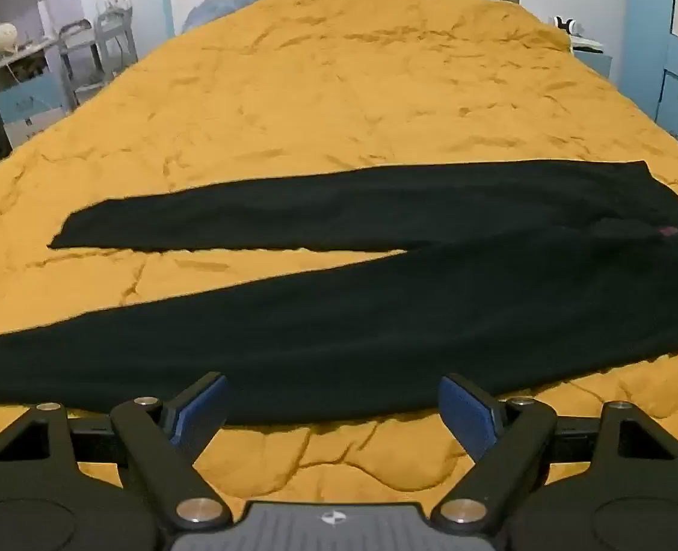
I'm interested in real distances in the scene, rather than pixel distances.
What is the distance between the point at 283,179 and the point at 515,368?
0.408m

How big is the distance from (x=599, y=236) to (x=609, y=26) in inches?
92.98

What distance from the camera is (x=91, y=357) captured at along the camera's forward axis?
327 mm

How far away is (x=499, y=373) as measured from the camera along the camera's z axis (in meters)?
0.313

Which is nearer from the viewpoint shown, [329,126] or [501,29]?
[329,126]

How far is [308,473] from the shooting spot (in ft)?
0.865

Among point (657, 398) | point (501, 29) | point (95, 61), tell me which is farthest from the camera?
point (95, 61)

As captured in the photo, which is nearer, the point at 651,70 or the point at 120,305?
the point at 120,305

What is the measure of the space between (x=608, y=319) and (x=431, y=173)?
0.327 m

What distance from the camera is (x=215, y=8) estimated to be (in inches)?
58.10

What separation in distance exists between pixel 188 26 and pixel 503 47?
3.825ft

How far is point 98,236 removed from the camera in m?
0.516

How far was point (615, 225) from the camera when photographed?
0.449 metres

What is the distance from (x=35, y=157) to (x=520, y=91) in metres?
1.039

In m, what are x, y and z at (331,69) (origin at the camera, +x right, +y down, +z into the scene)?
(-0.019, -0.546, 1.094)

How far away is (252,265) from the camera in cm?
44.1

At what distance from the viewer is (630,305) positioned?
355 millimetres

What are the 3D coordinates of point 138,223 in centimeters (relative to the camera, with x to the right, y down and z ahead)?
(-26.1, -6.8, 53.7)

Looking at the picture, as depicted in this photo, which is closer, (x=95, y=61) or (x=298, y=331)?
(x=298, y=331)

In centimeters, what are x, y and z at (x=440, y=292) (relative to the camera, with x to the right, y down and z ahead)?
(8.8, 1.5, 38.3)

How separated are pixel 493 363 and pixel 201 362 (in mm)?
222

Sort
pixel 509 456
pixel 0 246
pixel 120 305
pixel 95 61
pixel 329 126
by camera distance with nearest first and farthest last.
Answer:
pixel 509 456 → pixel 120 305 → pixel 0 246 → pixel 329 126 → pixel 95 61

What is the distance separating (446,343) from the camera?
0.336 m
